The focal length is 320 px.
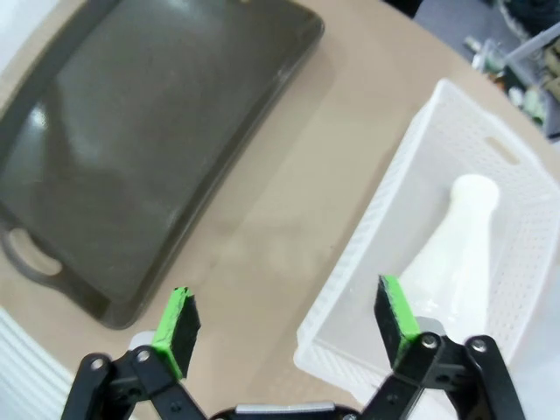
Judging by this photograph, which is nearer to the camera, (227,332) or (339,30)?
(227,332)

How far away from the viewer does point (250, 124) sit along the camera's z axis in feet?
0.98

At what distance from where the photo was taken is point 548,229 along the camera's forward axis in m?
0.27

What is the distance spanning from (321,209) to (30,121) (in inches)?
13.92

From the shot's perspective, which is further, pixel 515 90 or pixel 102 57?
pixel 515 90

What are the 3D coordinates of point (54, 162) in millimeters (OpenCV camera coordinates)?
(-246, -60, 279)

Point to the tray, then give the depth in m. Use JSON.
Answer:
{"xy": [148, 148], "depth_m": 0.291}

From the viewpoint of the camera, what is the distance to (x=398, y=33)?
34.0cm

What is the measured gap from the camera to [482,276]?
0.25 metres

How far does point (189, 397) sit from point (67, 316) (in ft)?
0.95

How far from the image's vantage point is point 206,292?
0.953 feet

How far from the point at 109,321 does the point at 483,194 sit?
39.4 cm

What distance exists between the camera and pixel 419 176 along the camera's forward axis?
12.73 inches

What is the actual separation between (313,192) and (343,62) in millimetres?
157

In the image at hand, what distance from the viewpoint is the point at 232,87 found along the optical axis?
30.3 cm

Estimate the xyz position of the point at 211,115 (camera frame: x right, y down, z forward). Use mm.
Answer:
(-69, -102, 299)

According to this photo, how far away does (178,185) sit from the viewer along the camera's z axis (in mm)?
291

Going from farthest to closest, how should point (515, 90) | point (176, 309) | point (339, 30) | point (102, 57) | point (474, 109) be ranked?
point (515, 90), point (339, 30), point (102, 57), point (474, 109), point (176, 309)
